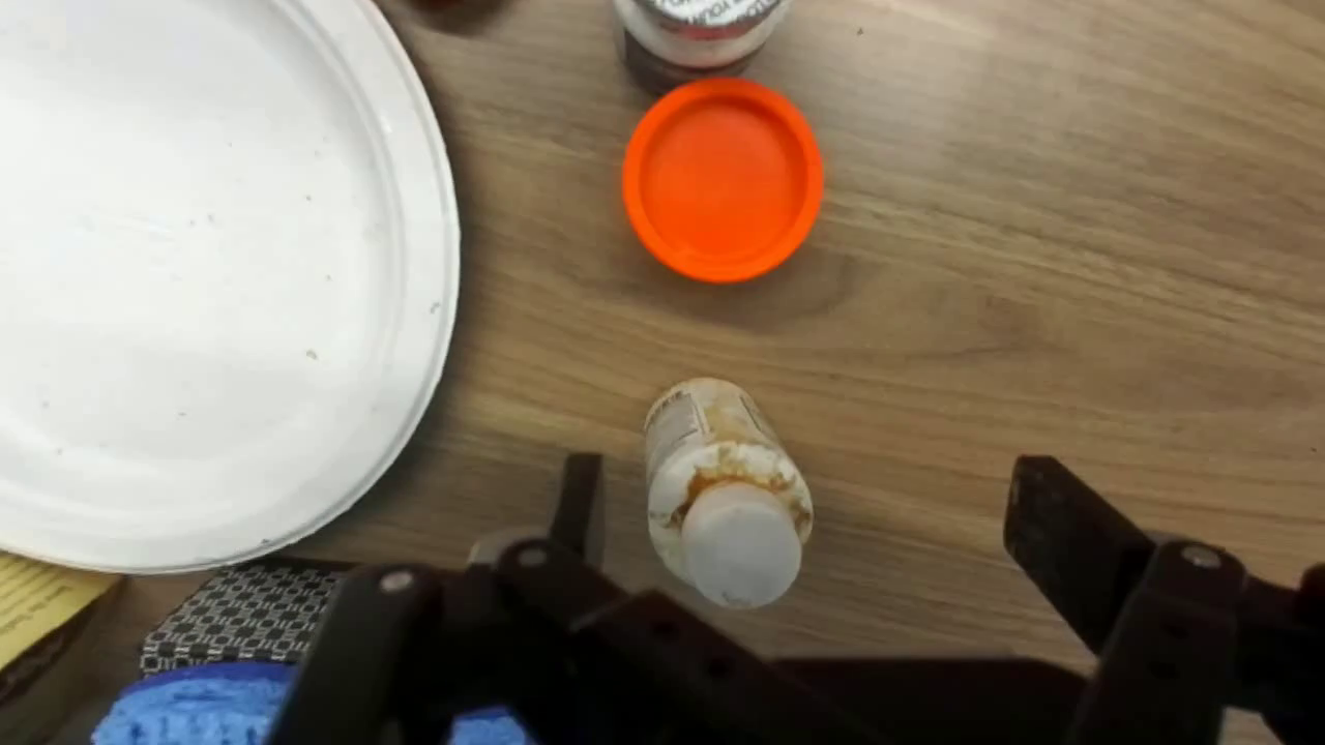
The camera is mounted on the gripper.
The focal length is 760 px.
Going from the top of the image toward the bottom, which do you get to later: the bottle at column 729, row 493 or the lid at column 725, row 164?

the bottle

Which way should I slide the crop box to centre the plate at column 232, row 226, right or left?

left

